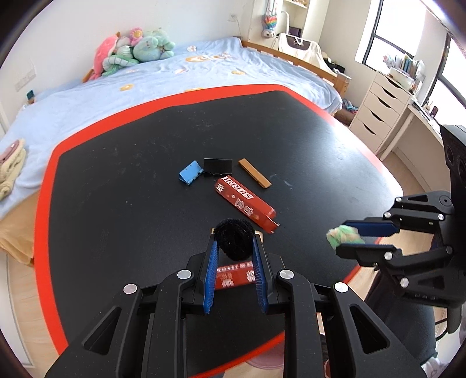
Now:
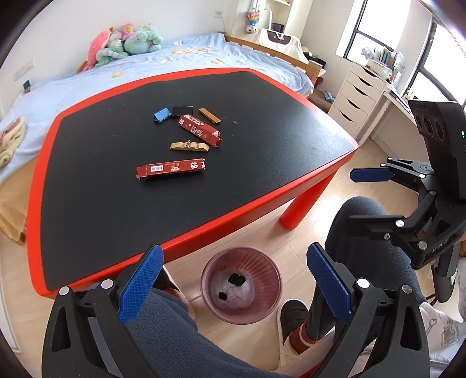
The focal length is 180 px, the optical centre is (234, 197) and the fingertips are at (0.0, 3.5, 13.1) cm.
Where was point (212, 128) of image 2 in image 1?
[264, 203]
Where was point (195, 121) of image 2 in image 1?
[240, 190]
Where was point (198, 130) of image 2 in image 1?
[246, 207]
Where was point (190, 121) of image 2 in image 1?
[233, 189]
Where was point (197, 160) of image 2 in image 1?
[253, 267]
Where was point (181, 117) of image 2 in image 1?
[218, 179]
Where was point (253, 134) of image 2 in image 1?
[310, 203]
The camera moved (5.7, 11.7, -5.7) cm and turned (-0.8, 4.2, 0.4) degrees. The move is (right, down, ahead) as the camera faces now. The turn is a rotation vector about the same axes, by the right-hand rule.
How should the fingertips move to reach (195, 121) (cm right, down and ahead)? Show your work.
In image 1: (240, 190)
Lens distortion: too large to triangulate
Depth ≈ 28.0 cm
Right of the camera ≈ -6.7 cm
Down from the camera ≈ -12.9 cm
Offset = (right, down, depth) − fingertips = (-6.7, -12.9, 28.0) − (0.0, 3.5, 13.1) = (-6.7, -16.4, 14.9) cm
Between the fingers? no
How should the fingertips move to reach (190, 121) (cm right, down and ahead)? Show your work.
In image 1: (233, 189)
Lens distortion: too large to triangulate
Depth ≈ 27.8 cm
Right of the camera ≈ -7.6 cm
Down from the camera ≈ -12.8 cm
Offset = (right, down, depth) − fingertips = (-7.6, -12.8, 27.8) − (0.0, 3.5, 13.1) = (-7.6, -16.3, 14.7) cm
Between the fingers? no
